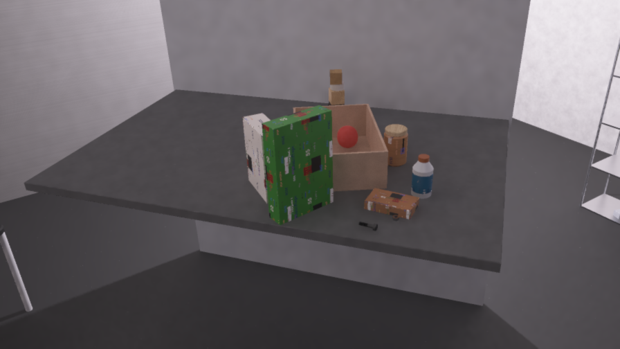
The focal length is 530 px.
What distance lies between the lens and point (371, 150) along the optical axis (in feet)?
5.86

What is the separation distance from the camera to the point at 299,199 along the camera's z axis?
56.14 inches

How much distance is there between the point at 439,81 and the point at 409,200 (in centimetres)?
72.5

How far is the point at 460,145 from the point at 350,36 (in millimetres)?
603

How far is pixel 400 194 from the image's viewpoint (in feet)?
4.86

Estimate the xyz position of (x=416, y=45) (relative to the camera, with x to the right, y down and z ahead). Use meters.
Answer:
(0.394, -0.476, 1.969)

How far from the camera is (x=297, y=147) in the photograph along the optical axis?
1354 mm

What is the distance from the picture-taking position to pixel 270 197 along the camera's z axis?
4.618 ft

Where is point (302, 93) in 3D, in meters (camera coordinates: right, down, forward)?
(-0.030, -0.334, 2.216)

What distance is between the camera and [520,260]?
268.3cm

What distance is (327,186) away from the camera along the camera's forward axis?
1474 millimetres

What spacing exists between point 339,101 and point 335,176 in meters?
0.55

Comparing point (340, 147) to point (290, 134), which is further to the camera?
point (340, 147)

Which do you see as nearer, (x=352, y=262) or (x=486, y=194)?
(x=486, y=194)

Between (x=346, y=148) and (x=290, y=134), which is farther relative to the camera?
(x=346, y=148)

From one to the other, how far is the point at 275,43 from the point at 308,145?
909 mm

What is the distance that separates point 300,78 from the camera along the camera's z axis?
218.7cm
